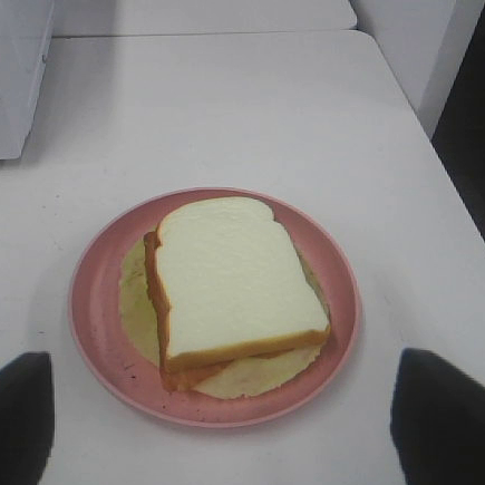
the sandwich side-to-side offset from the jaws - 1.0 centimeters right
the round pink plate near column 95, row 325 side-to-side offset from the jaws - 8.7 centimeters left
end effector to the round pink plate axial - 25.1 centimeters
